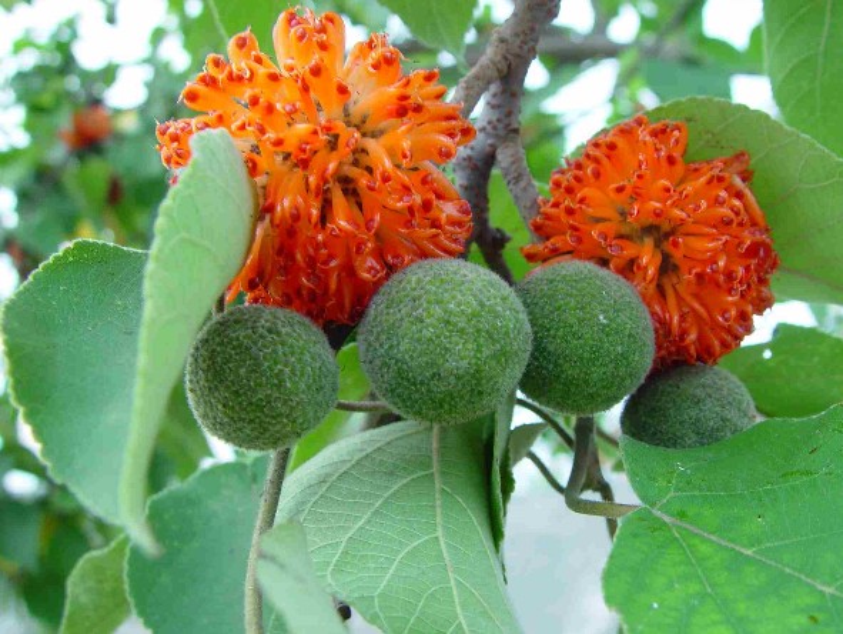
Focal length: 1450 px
camera range to the green fruit at [444, 341]: 7 in
the green leaf at [183, 296] z distance from camera: 6 in
